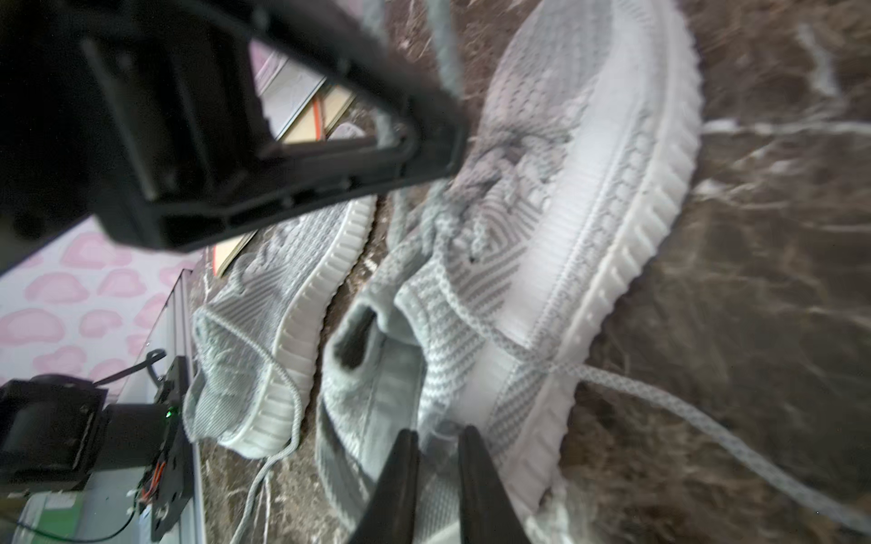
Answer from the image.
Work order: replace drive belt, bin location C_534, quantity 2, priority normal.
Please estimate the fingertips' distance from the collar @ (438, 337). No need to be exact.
0.03m
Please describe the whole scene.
A pair of light grey knit sneakers with white soles and loose laces lies on a brown, marble-patterned surface. A black robotic part reaches in from the upper left, and two dark finger tips show at the bottom edge. At the left are a pale material with pink marks and some black equipment with wires.
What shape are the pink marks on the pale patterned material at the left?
Rounded, irregular blobs
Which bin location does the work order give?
The bin location is C_534.
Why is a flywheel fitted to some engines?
A flywheel stores rotational energy and helps keep the engine turning smoothly.
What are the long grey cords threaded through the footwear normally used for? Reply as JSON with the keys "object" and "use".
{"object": "shoelaces", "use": "tightening and fastening shoes on the feet"}
